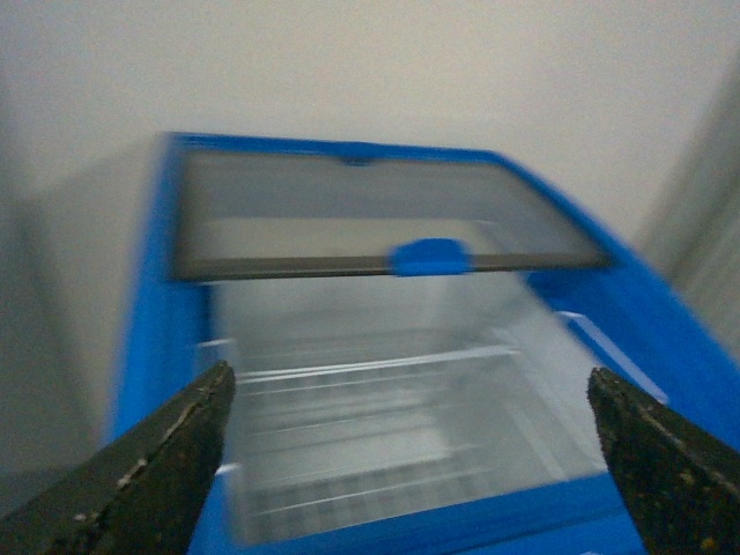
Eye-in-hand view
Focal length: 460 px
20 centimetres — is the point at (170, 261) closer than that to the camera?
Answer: No
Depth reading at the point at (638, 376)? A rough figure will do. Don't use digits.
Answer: Forty-eight centimetres
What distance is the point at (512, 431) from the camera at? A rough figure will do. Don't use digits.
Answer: Sixty centimetres
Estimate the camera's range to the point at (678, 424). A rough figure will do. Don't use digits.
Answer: Eight centimetres
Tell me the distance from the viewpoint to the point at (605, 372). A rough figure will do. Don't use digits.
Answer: Nine centimetres
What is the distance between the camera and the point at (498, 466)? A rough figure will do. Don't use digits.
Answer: Fifty-nine centimetres
